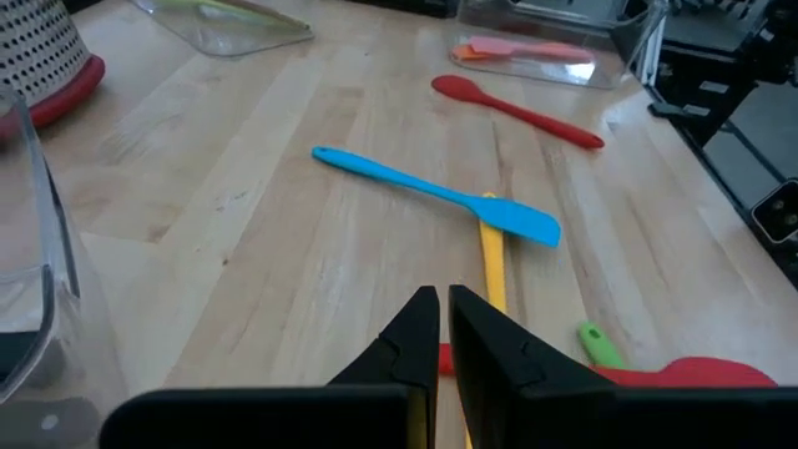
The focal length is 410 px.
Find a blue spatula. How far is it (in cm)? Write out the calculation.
Pixel: (508, 216)
Opposite edges: (312, 150), (560, 233)
Span in the image = √((560 − 312)² + (233 − 150)²) = 262 px
Actual span ≈ 20.3 cm
Distance = focal length × actual span ÷ span in the image = 410 × 20.3 ÷ 262 = 31.8 cm
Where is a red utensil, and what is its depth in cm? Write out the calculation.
Pixel: (458, 87)
Opposite edges: (434, 78), (604, 143)
Span in the image = √((604 − 434)² + (143 − 78)²) = 182 px
Actual span ≈ 19.8 cm
Distance = focal length × actual span ÷ span in the image = 410 × 19.8 ÷ 182 = 44.6 cm
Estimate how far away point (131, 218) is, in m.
0.26
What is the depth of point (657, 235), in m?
0.33
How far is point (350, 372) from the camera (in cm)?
6.3
